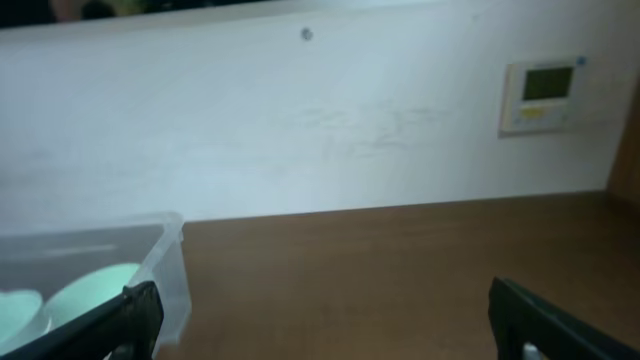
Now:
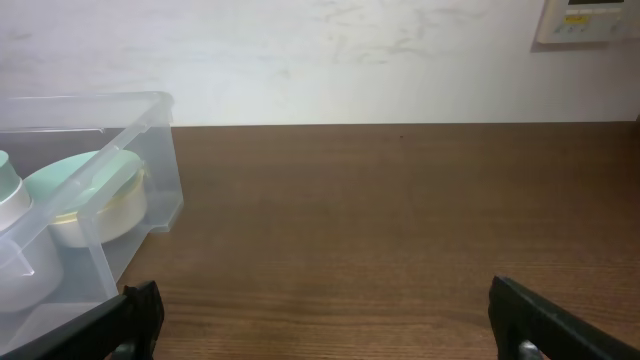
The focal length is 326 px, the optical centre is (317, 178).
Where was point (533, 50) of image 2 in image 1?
[500, 137]
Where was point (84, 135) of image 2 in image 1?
[101, 252]
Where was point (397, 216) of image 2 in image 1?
[393, 310]
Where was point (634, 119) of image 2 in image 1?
[600, 188]
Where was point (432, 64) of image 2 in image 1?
[412, 154]
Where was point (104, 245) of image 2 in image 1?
out of view
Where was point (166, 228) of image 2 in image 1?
[176, 340]
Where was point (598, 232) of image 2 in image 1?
[580, 315]
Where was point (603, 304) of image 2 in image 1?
out of view
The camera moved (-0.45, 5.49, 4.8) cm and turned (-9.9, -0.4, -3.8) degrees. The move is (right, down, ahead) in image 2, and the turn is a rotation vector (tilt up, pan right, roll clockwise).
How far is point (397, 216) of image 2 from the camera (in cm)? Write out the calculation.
In image 1: (393, 310)
Lens distortion: small
Without the rotation = (393, 310) rotated by (9.9, 0.4, 3.8) degrees = (385, 253)
Parallax in y = 253 - 216 = 37 px
Pixels from centre = 253 - 178 = 75 px
Depth = (focal length × move down - pixels from centre × move ahead) / parallax = (326 × 5.49 - 75 × 4.8) / 37 = (1789.74 - 360) / 37 = 1429.74 / 37 = 38.6 cm
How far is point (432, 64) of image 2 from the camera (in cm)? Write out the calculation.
In image 1: (412, 154)
Lens distortion: small
Without the rotation = (412, 154) rotated by (9.9, 0.4, 3.8) degrees = (420, 103)
Parallax in y = 103 - 64 = 39 px
Pixels from centre = 103 - 178 = -75 px
Depth = (focal length × move down - pixels from centre × move ahead) / parallax = (326 × 5.49 - (-75) × 4.8) / 39 = (1789.74 - (-360)) / 39 = 2149.74 / 39 = 55.1 cm
